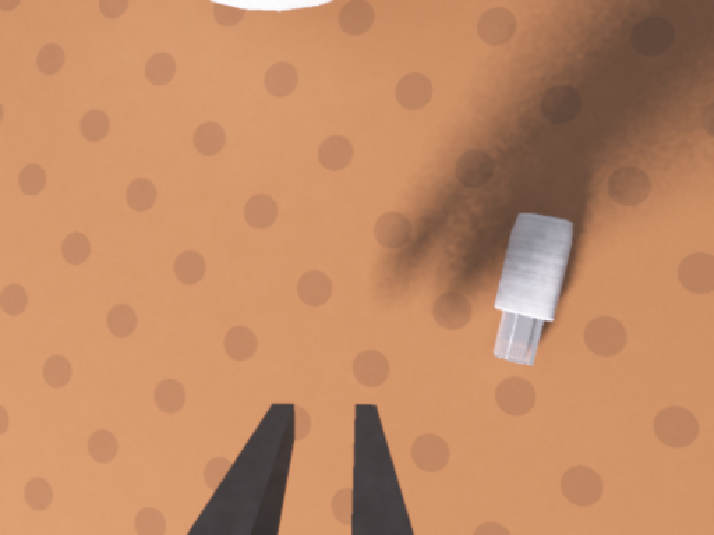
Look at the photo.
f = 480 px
**What depth does the camera see the plug at (530, 283) at (centimetres)? Format: JSON**
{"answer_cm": 14.8}

**Estimate the distance from the camera to pixel (81, 385). Report lengths in centimetres. Format: JSON**
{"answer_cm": 18.8}

**Next: pixel (110, 67) or pixel (481, 368), which is closer to the camera? Format: JSON**
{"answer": "pixel (481, 368)"}

**Please compare pixel (0, 283) and pixel (347, 445) and say which is nearer to the camera. Format: JSON**
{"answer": "pixel (347, 445)"}

**depth of pixel (163, 446)
Report lengths in centimetres. Format: JSON**
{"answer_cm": 18.1}

**how far away is pixel (177, 321) from the camera in this shot
Report lengths in centimetres. Format: JSON**
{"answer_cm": 18.2}

**Distance between pixel (177, 321) and the plug at (530, 283) please
Report lengths in centimetres. Format: JSON**
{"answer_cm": 12.6}

**What's the spatial distance between pixel (0, 283) and pixel (481, 368) (centimetres)? Format: JSON**
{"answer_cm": 19.1}

